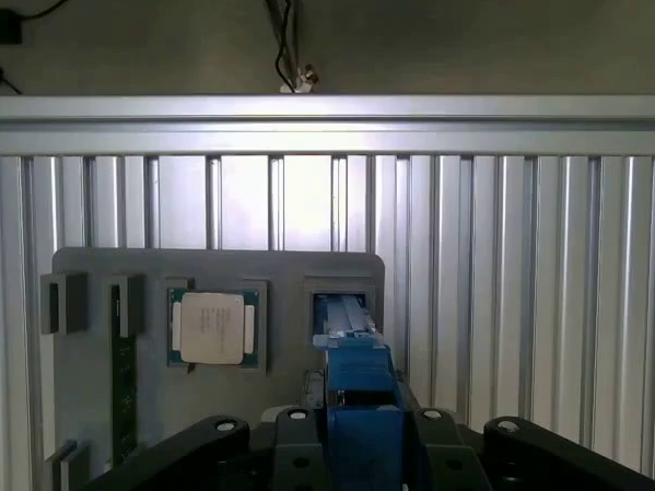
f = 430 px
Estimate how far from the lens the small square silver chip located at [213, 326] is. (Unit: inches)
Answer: 9.9
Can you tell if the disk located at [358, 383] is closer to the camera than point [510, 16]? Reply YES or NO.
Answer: YES
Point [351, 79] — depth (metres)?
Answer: 1.078
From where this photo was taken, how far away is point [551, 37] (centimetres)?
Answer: 108.4
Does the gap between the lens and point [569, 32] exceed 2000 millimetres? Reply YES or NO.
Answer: NO
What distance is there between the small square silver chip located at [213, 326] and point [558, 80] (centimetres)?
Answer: 115.3
